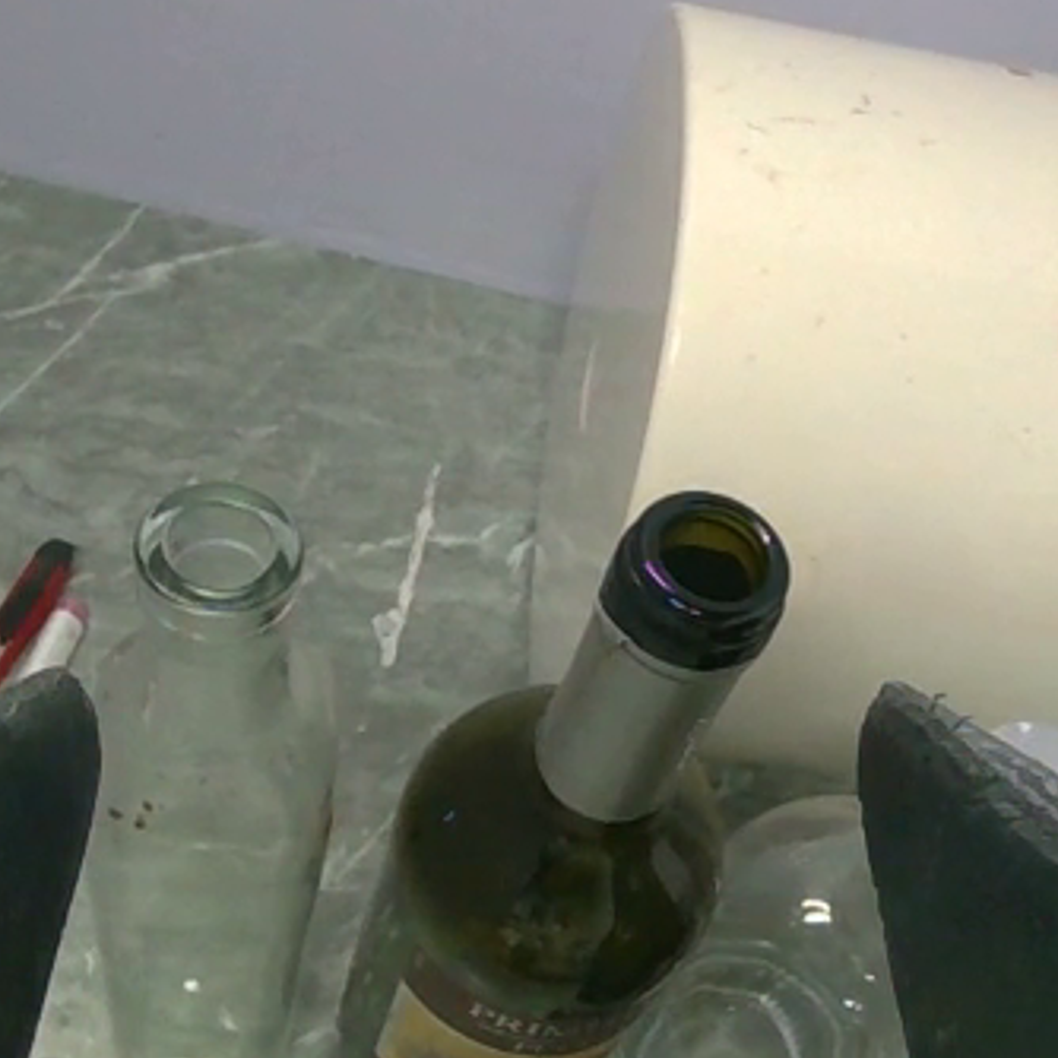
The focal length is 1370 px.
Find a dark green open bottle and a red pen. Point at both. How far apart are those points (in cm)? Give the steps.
Dark green open bottle: pixel (568, 853), depth ~ 27.6 cm
Red pen: pixel (7, 631), depth ~ 49.9 cm
Offset across the image ~ 20.1 cm
Depth offset = 49.9 - 27.6 = 22.3 cm
Straight-line distance = sqrt(offset across the image**2 + depth offset**2) = sqrt(20.1**2 + 22.3**2) = 30.0 cm
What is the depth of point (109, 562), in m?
0.533
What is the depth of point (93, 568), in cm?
52.9
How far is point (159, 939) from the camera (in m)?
0.336
